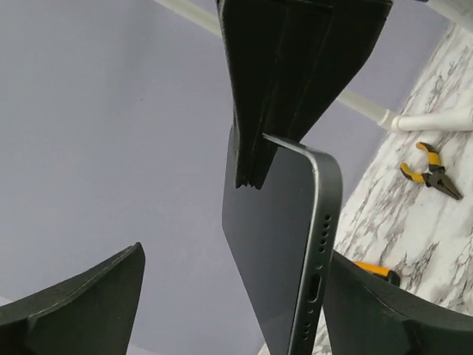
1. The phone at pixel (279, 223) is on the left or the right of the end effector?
right
